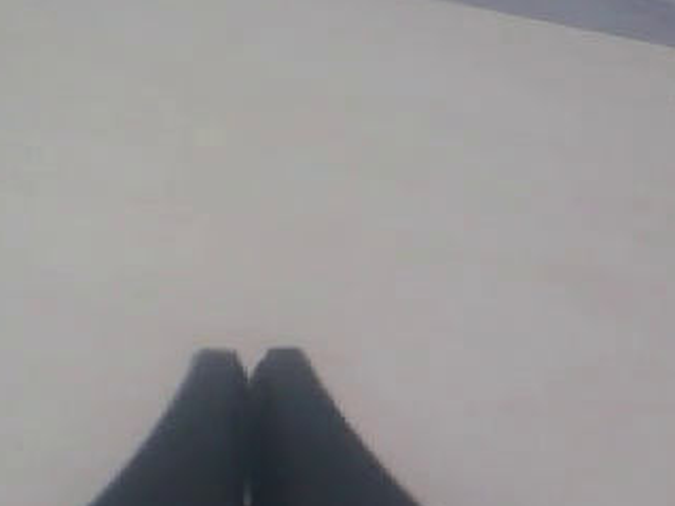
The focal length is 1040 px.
### Next, the distance between the surface at (193, 64) and the surface at (582, 200). A rough figure will do. Don't use digits.
two hundred six millimetres

### Next, the distance between the surface at (523, 149) and the surface at (92, 420). A rough figure will do. Don't use digits.
two hundred eighty-one millimetres

### Next, the distance between the surface at (58, 396) and the surface at (667, 244). A rough figure will do. Don't use digits.
two hundred eighty-five millimetres

